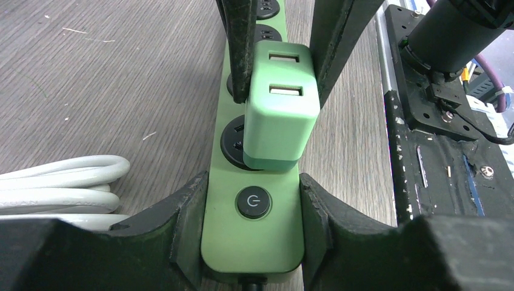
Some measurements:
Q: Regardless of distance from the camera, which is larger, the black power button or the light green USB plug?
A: light green USB plug
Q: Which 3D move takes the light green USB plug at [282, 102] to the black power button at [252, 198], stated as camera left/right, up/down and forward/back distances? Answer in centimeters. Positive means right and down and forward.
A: -1.1, 4.0, 2.7
